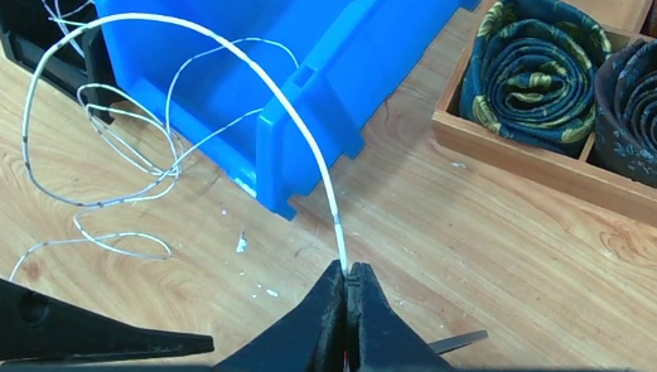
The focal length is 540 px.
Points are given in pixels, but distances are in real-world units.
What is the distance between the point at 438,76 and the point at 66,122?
0.305 m

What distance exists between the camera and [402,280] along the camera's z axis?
34.8 centimetres

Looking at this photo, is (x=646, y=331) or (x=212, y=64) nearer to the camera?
(x=646, y=331)

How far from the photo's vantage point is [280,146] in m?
0.295

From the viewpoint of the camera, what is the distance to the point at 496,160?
0.336 m

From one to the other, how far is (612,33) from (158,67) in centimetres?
29.3

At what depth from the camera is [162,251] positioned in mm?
405

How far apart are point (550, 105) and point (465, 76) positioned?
5.3cm

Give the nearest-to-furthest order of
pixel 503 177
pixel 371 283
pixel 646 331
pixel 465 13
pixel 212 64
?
1. pixel 371 283
2. pixel 646 331
3. pixel 503 177
4. pixel 465 13
5. pixel 212 64

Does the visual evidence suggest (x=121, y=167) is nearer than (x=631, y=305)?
No

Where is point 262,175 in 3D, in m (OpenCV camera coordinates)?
(-0.036, -0.005, 0.309)

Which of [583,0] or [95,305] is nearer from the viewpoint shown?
[583,0]

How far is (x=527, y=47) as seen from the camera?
323 mm

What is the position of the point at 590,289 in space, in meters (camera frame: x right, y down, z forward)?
(0.159, 0.063, 0.313)

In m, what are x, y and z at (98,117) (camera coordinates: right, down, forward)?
(-0.167, -0.050, 0.415)

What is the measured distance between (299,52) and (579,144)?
215mm

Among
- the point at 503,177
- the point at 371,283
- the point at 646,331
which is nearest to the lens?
the point at 371,283

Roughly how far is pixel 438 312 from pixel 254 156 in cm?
16.9

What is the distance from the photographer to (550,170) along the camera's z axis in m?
0.305

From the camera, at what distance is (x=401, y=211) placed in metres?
0.361

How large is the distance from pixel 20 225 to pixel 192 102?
17.1cm

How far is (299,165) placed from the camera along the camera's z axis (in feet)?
1.095

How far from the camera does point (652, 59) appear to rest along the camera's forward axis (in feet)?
0.929
